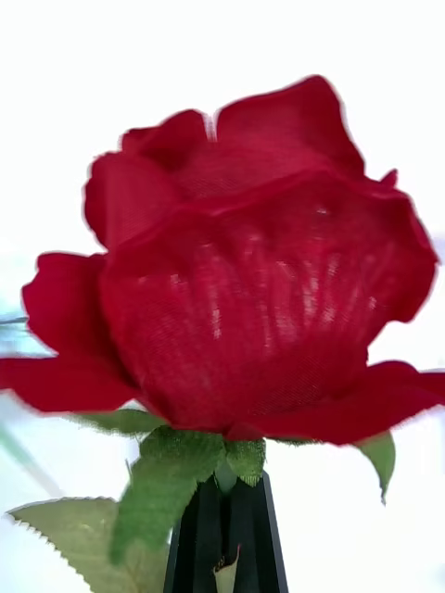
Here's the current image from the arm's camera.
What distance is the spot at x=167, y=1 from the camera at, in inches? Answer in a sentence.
In camera coordinates, the spot at x=167, y=1 has a depth of 11in.
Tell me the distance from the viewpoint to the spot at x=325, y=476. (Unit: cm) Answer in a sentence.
The estimated depth of the spot at x=325, y=476 from the camera is 29cm.
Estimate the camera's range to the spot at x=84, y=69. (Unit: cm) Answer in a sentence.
Measured from the camera, the spot at x=84, y=69 is 28cm away.
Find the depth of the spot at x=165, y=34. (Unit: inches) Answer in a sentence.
In this image, the depth of the spot at x=165, y=34 is roughly 11in.
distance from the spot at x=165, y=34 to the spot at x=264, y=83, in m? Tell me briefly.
Straight-line distance, the spot at x=165, y=34 to the spot at x=264, y=83: 0.09m.
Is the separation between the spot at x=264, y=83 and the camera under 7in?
Nope.
